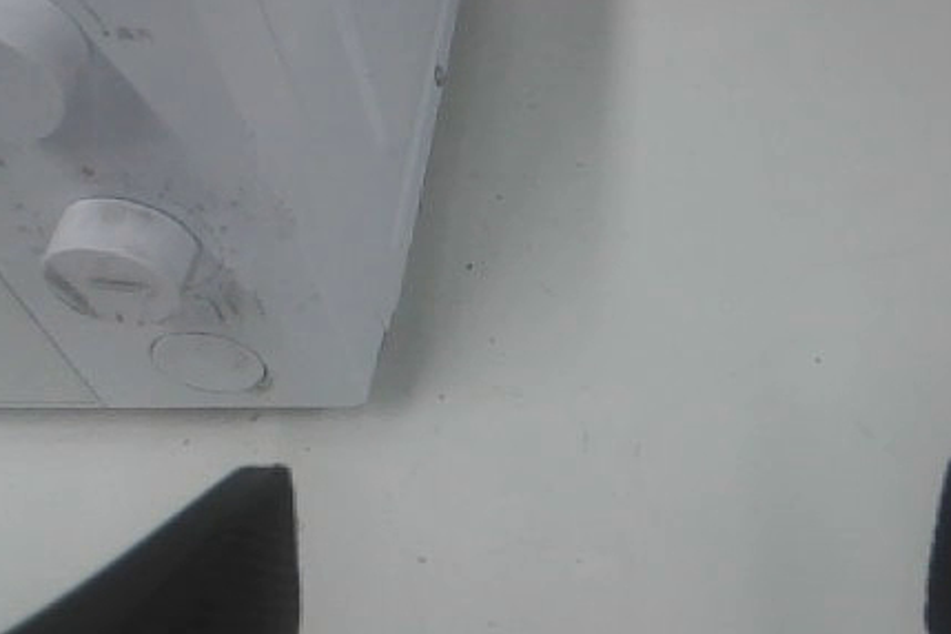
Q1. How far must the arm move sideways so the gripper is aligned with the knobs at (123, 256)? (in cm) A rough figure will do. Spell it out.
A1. Left twelve centimetres

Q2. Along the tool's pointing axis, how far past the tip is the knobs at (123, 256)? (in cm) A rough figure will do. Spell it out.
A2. Seventeen centimetres

